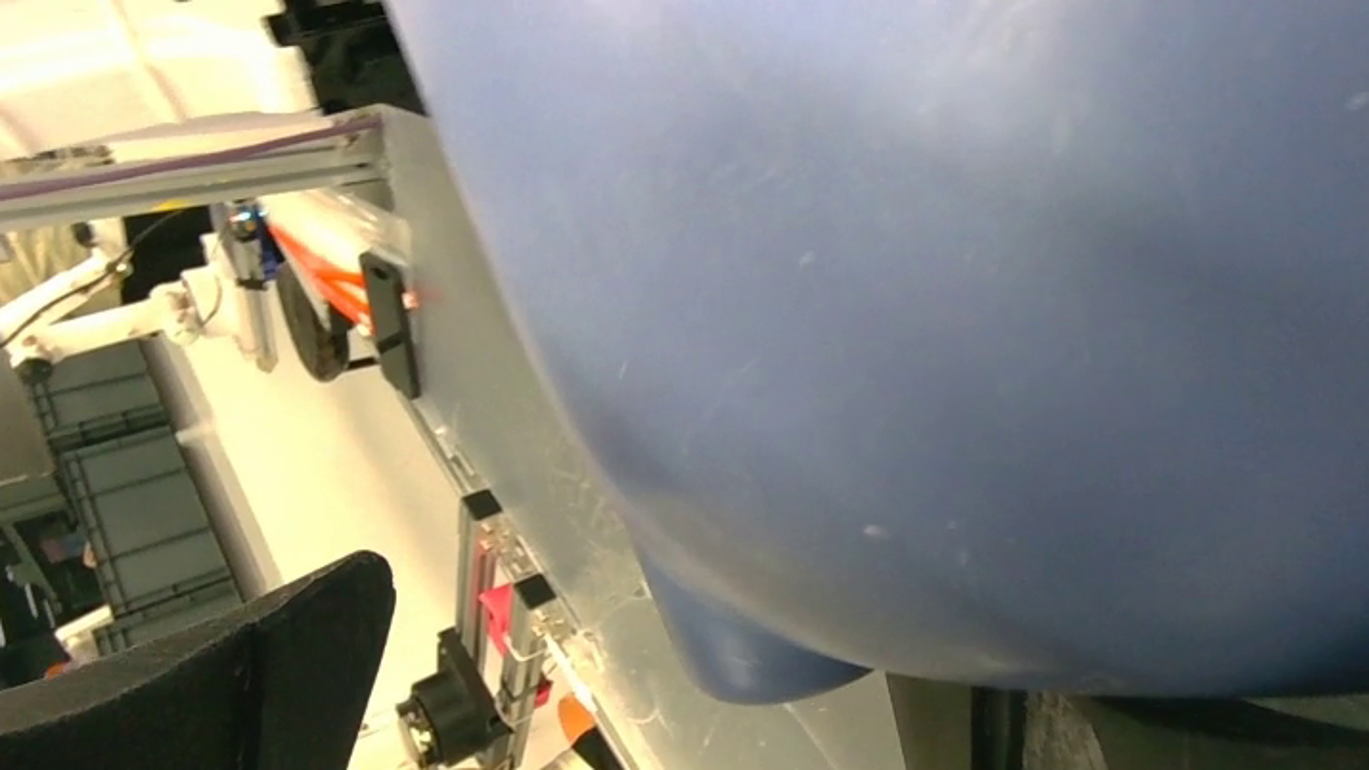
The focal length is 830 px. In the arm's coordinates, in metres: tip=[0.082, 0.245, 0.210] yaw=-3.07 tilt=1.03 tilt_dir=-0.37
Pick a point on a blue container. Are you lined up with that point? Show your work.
Blue container: pixel (994, 282)
Where the gripper would land if it went straight down: (1165, 358)
Gap right in the picture ≈ 0.073 m, after correcting for the viewing angle (in raw pixels, the point is left of the landing spot)
Gap up in the picture ≈ 0.072 m
Picture right, in the arm's axes = (cos(yaw), sin(yaw)) = (cos(-3.07), sin(-3.07)) = (-0.997, -0.072)
Picture up, in the arm's axes = (-sin(yaw), cos(yaw)) = (0.072, -0.997)
Move = gap right · picture right + gap up · picture up = 0.073 · (-0.997, -0.072) + 0.072 · (0.072, -0.997) = (-0.068, -0.077) m
Target = tip + move = (0.082, 0.245) + (-0.068, -0.077) = (0.014, 0.168) m
Length of the move = √((-0.068)² + (-0.077)²) = 0.103 m
Lined up (within 0.02 m)? 0.103 ≥ 0.02, so no
